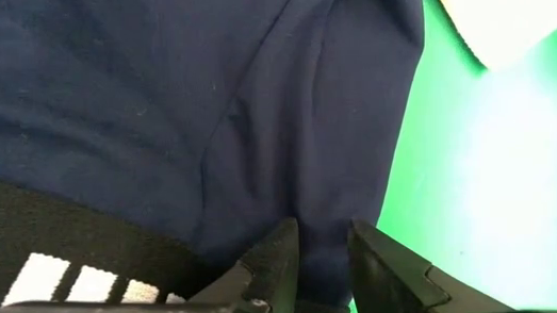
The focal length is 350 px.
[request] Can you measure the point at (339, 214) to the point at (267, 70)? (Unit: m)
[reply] Approx. 0.049 meters
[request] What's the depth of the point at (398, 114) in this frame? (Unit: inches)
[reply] Approx. 4.5 inches
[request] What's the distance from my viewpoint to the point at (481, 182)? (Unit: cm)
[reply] Approx. 12.4 centimeters
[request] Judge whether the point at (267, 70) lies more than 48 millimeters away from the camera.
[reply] Yes
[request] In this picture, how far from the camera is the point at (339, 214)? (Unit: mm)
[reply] Approx. 107 millimeters
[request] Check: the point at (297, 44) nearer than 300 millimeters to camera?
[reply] Yes
